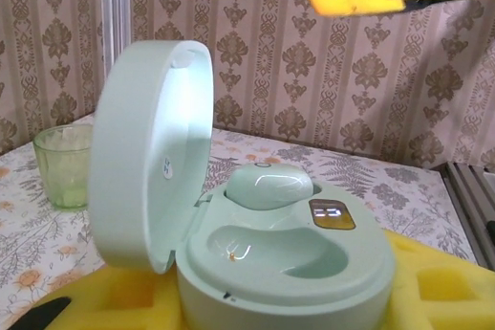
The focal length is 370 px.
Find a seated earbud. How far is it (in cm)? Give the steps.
Pixel: (258, 187)
Opposite edges: (226, 186), (312, 186)
Span in the image = 312 - 226 = 86 px
True span ~ 2.0 cm
Depth = focal length * true span / span in the image = 370 * 2.0 / 86 = 8.6 cm
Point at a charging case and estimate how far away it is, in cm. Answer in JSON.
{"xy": [288, 297], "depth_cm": 5.5}
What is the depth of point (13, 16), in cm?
57.5
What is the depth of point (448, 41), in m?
0.68
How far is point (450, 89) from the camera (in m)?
0.71
